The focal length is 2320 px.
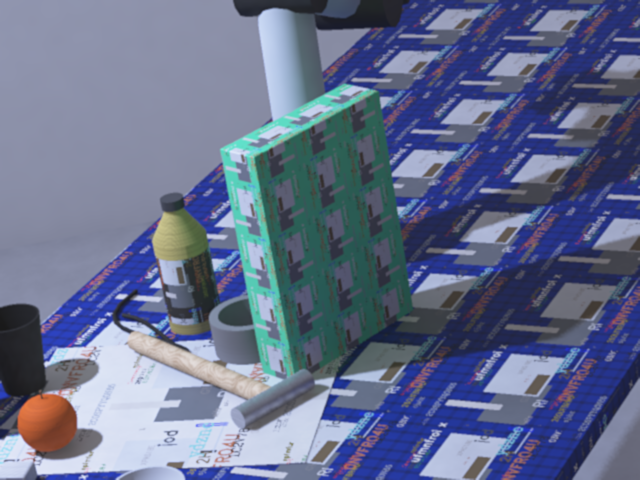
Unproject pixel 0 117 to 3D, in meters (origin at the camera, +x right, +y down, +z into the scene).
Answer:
(-0.750, -0.288, 5.456)

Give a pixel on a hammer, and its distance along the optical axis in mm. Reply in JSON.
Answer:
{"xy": [227, 379], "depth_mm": 2794}

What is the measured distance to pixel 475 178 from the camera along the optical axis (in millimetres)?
3273

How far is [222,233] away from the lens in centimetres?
323.9

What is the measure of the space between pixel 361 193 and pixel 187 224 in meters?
0.24

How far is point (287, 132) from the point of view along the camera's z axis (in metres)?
2.73

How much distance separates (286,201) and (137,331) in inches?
13.00

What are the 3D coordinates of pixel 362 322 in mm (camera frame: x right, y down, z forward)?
(52, 102, 2865)

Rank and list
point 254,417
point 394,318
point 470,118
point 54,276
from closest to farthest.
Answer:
point 254,417, point 394,318, point 470,118, point 54,276

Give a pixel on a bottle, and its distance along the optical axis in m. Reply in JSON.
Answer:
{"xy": [185, 268], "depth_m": 2.929}

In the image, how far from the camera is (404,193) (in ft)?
10.71

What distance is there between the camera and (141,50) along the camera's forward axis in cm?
542.4

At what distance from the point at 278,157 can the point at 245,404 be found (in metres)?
0.29

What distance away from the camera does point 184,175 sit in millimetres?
5562

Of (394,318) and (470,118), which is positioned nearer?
(394,318)

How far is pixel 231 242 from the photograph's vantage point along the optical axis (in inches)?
126.27

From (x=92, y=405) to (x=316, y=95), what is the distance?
0.49 m

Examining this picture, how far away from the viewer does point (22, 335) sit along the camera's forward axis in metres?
2.85

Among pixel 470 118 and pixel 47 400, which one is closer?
pixel 47 400
